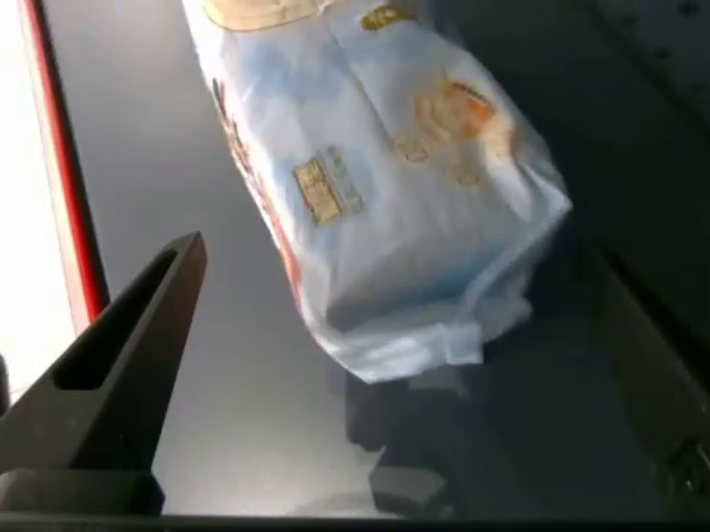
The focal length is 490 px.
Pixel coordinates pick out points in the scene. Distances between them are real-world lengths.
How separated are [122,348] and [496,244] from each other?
8.3cm

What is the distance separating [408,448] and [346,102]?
134mm

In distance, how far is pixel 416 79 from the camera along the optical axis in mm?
126

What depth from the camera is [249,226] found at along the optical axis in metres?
0.23

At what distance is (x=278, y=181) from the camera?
0.395 feet

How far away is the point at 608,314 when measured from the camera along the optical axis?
10.6cm

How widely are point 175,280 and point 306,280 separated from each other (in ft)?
0.10

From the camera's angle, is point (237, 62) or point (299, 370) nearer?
point (237, 62)

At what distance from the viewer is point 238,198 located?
0.772 ft

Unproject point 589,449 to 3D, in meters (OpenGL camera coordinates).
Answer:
(0.089, -0.070, -0.183)

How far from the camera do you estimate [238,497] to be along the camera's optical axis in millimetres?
191

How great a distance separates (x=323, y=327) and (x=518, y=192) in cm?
5.7

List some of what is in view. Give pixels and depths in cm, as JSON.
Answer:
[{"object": "small pack", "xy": [380, 192], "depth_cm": 11.5}]

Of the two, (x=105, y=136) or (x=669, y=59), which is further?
(x=105, y=136)

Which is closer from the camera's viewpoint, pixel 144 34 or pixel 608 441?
pixel 608 441

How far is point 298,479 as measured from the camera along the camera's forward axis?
0.623 ft

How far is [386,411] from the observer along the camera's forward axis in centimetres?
19.6

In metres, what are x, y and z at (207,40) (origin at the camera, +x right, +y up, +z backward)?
(-0.043, 0.066, -0.140)
